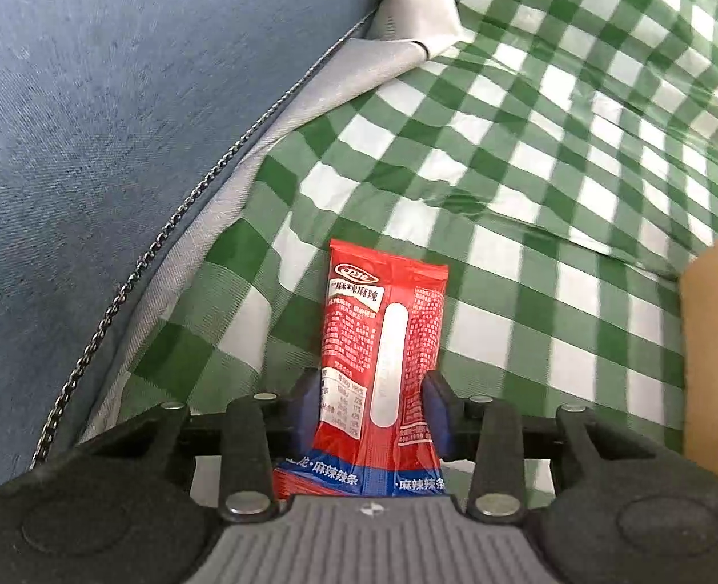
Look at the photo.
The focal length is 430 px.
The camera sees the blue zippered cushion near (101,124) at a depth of 11.7 centimeters.
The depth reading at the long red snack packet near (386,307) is 18.2 centimeters.
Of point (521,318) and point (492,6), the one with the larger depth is point (492,6).
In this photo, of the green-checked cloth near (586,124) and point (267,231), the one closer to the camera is point (267,231).
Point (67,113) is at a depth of 10.2 centimeters.
